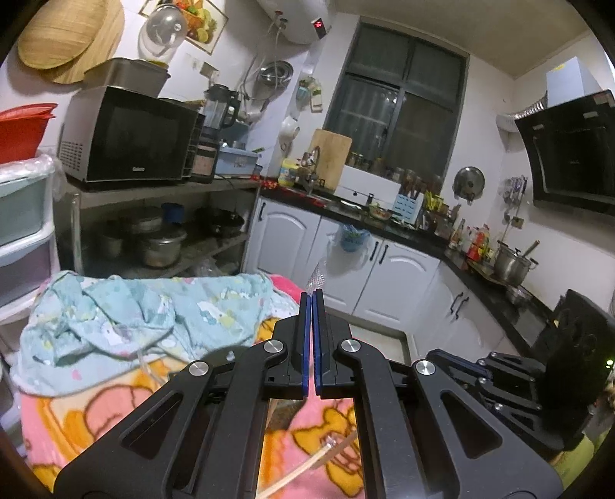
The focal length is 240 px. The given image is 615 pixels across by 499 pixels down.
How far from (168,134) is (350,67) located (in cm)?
193.2

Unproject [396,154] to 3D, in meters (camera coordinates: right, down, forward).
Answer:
(0.771, -0.772, 1.836)

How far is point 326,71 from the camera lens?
1.67 metres

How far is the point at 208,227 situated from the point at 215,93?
754mm

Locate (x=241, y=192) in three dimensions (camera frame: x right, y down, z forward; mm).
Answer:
(-430, -341, 1484)

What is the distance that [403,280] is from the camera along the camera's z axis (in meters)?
1.41

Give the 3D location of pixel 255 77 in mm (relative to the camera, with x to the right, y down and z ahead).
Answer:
(-376, -1224, 1395)

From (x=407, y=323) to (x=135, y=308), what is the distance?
158.6 centimetres

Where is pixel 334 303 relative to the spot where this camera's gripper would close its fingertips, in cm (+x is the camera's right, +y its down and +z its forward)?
(18.9, 36.7, 144.0)

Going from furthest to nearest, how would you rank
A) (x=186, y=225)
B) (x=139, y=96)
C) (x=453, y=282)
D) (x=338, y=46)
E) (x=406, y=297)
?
(x=338, y=46) → (x=406, y=297) → (x=186, y=225) → (x=453, y=282) → (x=139, y=96)

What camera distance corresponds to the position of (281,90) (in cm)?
151.3

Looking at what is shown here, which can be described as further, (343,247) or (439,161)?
(439,161)

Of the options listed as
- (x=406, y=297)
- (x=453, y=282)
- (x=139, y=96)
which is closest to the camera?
(x=139, y=96)

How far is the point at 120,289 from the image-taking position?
0.40m

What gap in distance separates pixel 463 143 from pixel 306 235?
1.55 meters

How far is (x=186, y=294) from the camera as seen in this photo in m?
0.54

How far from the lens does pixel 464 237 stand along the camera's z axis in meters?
1.60

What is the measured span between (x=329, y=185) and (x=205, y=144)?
1203 mm

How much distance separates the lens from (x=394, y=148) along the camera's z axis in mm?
1832

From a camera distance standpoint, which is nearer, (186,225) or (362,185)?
(186,225)

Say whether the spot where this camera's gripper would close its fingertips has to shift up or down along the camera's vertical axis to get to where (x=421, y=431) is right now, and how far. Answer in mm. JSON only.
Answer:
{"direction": "down", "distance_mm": 17}

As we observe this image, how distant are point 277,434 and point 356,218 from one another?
4.157 ft

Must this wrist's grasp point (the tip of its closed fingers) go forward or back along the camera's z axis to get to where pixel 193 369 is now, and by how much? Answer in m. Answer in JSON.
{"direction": "back", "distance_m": 0.067}

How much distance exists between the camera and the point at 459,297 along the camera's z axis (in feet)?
3.20

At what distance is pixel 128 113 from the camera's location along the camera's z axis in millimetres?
425

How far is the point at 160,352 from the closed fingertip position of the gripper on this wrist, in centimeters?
39.1

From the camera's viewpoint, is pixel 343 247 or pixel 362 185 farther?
pixel 362 185
